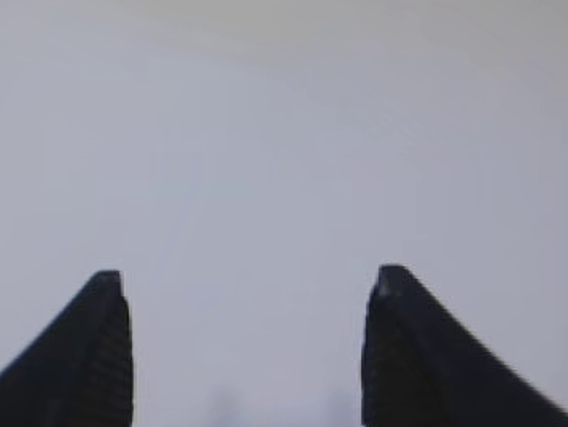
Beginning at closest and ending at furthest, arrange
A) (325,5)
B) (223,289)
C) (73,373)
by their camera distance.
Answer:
(73,373), (223,289), (325,5)

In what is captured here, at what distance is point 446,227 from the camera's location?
39.5 cm

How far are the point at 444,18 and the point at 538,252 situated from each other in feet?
0.533

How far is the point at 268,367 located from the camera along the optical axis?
34.9 cm

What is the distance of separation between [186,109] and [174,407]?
16.1 cm

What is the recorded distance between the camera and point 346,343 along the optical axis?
0.358m

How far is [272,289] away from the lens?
368 millimetres

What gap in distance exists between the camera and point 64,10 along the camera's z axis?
0.452m

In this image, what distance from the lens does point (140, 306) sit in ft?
1.176

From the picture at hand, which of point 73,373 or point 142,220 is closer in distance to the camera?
point 73,373

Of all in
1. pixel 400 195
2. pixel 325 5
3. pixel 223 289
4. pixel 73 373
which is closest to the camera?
pixel 73 373

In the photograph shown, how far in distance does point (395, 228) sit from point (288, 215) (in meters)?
0.053

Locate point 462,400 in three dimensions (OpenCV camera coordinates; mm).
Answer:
(18, 19, 85)

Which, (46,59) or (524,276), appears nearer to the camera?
(524,276)

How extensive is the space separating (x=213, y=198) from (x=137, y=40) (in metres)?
0.118

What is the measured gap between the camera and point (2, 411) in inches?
3.20

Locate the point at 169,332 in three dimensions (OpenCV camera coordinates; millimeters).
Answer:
(-51, 52, 353)

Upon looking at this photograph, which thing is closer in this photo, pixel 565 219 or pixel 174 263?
pixel 174 263

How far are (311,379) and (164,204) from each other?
0.363 ft

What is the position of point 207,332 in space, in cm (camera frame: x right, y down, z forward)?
(-3.4, 5.2, 35.5)

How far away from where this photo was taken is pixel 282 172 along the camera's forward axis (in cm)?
40.3

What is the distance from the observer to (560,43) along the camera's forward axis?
18.47 inches

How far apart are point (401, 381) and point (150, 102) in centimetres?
34.0
